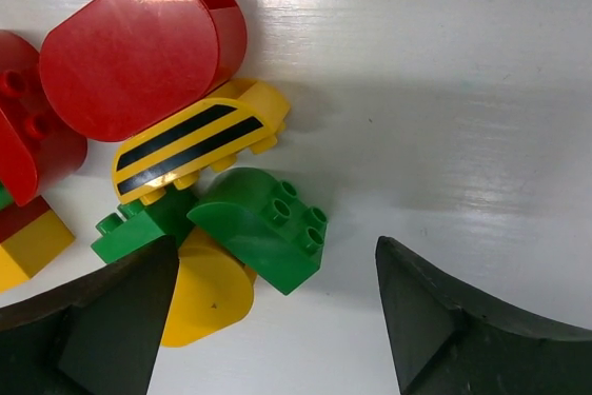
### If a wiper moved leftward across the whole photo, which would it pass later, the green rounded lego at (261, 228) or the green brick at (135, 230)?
the green brick

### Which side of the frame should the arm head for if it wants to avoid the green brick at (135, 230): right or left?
right

